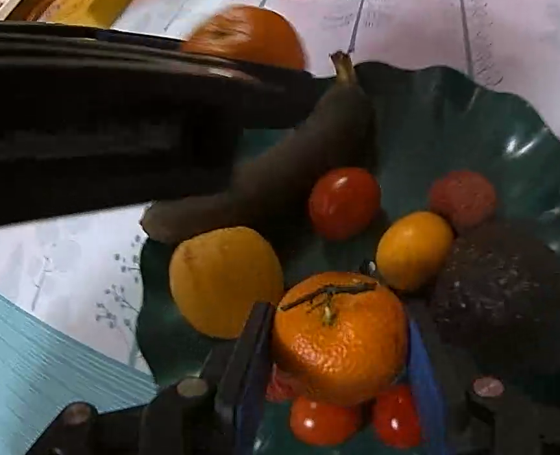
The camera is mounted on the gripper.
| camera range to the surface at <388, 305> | 10.6 centimeters |
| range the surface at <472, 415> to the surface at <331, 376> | 3.8 centimeters |
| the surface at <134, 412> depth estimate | 7.7 centimeters |
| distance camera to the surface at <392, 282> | 16.1 centimeters |
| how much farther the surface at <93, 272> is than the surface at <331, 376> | 16.6 centimeters |
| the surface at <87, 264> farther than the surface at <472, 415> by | 20.0 centimeters |
